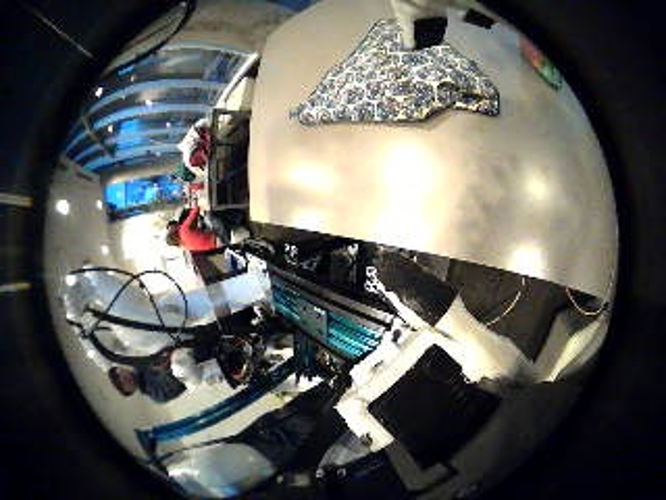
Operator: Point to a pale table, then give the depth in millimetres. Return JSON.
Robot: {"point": [436, 198], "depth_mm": 191}
